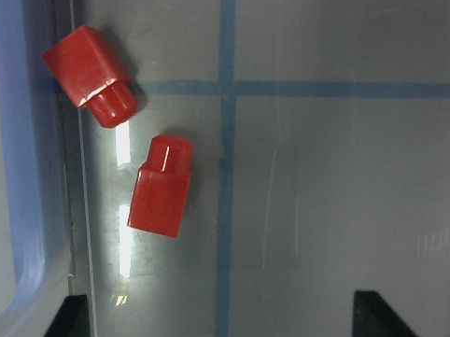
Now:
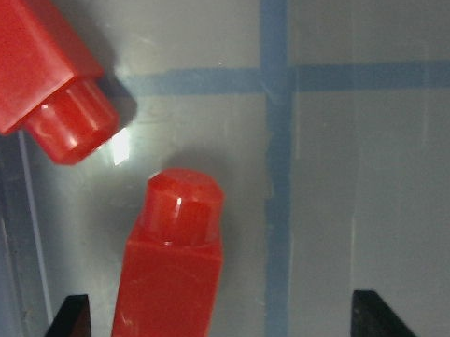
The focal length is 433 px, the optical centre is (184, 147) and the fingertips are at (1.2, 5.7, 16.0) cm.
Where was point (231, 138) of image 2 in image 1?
[200, 120]
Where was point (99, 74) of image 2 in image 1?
[128, 80]
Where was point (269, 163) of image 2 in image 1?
[222, 136]
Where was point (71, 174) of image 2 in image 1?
[107, 137]
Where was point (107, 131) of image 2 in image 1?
[131, 111]
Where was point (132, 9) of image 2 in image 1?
[148, 45]
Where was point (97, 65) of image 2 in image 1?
[128, 75]
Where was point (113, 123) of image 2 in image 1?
[134, 106]
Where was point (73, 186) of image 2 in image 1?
[108, 144]
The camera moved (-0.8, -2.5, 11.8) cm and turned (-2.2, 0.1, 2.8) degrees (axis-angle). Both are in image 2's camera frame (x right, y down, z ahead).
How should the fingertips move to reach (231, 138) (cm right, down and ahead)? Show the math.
Same point in image 1: (200, 120)
Lens distortion: small
Corrected for the turn = (200, 120) rotated by (2.2, -0.1, -2.8) degrees = (198, 103)
Disparity in y = 103 - 138 = -35 px
Pixels from centre = 103 - 147 = -44 px
Depth = (focal length * move down - pixels from centre * move ahead) / disparity = (433 * (-2.5) - (-44) * 11.8) / (-35) = (-1082.5 - (-519.2)) / (-35) = -563.3 / (-35) = 16.1 cm
Right of the camera = (x - centre x) * depth / focal length = (231 - 184) * 16.1 / 433 = 1.7 cm
Down from the camera = (y - centre y) * depth / focal length = (138 - 147) * 16.1 / 433 = -0.3 cm
Offset = (right, down, depth) - fingertips = (1.7, -0.3, 16.1) - (1.2, 5.7, 16.0) = (0.5, -6.0, 0.1) cm
Between the fingers? no
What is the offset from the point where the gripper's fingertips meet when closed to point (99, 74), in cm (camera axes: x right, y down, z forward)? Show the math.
Same point in image 1: (128, 80)
Lens distortion: small, but there's too little parallax to triangulate reliably
Depth by eye ~ 15.0 cm
Right of the camera = (x - centre x) * depth / focal length = (99 - 184) * 15.0 / 433 = -2.9 cm
Down from the camera = (y - centre y) * depth / focal length = (74 - 147) * 15.0 / 433 = -2.5 cm
Offset = (right, down, depth) - fingertips = (-2.9, -2.5, 15.0) - (1.2, 5.7, 16.0) = (-4.1, -8.2, -1.0) cm
Between the fingers? no
